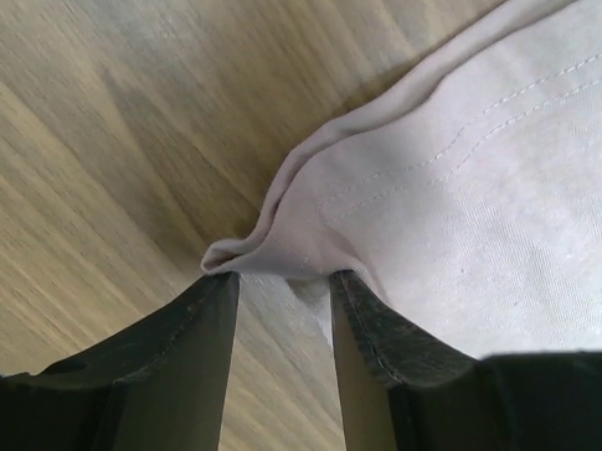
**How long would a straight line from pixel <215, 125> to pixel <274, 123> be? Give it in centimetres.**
1.6 centimetres

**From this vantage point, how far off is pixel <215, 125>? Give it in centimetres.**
13.0 centimetres

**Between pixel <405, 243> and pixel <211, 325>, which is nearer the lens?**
pixel <211, 325>

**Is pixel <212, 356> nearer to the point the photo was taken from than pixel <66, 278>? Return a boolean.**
true

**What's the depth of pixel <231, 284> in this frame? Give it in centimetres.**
14.4 centimetres

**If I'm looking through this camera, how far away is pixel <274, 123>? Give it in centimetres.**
13.0 centimetres

